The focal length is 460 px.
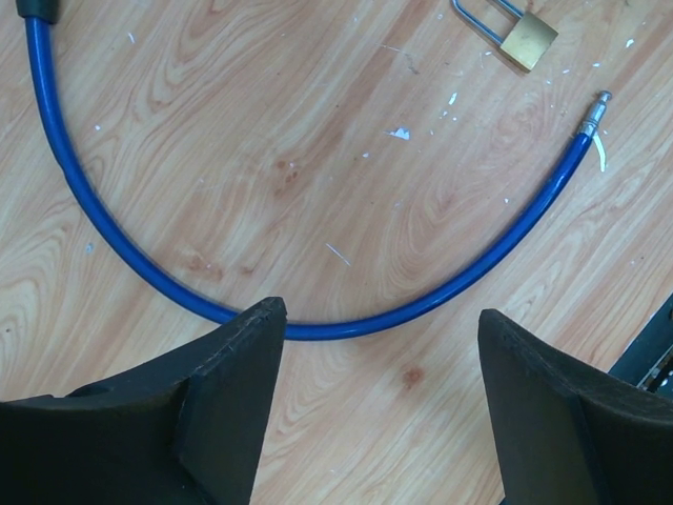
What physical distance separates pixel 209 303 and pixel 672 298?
34.4cm

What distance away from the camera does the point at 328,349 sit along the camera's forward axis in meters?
0.33

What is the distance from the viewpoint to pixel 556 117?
29.8 centimetres

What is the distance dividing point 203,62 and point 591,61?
0.26 metres

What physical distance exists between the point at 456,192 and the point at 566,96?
9.9 centimetres

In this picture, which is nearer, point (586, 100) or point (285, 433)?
point (586, 100)

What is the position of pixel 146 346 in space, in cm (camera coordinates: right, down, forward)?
(-13.6, 6.8, 34.2)

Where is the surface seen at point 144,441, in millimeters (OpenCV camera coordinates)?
(-27, 27, 66)

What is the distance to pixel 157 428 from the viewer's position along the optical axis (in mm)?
70

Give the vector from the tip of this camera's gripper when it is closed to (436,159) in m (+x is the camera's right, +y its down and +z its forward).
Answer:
(0.055, -0.084, 0.160)

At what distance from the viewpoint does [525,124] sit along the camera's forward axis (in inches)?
11.84

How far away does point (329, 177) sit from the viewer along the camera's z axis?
0.32 meters

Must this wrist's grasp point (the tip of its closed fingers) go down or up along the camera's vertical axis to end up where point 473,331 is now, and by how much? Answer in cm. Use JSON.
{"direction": "down", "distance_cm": 3.7}

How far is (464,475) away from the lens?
0.33 meters

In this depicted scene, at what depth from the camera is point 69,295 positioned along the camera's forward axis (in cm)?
34.2

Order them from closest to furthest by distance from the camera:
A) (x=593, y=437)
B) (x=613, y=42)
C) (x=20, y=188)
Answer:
(x=593, y=437) → (x=613, y=42) → (x=20, y=188)

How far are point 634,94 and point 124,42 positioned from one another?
13.71 inches

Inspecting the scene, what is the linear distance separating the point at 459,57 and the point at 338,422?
0.27 metres

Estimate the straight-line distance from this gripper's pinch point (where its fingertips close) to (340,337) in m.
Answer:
0.18

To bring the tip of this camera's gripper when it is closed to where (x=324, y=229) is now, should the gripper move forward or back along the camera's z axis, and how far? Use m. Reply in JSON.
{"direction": "forward", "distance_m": 0.173}

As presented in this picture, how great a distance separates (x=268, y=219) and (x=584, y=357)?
249 millimetres

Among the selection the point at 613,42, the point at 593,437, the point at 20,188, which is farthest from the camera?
the point at 20,188

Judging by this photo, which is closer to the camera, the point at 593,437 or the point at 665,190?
the point at 593,437

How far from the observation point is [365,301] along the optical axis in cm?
32.4

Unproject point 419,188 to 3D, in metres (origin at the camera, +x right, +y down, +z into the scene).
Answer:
(0.058, -0.044, 0.312)

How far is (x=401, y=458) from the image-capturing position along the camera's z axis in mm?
335
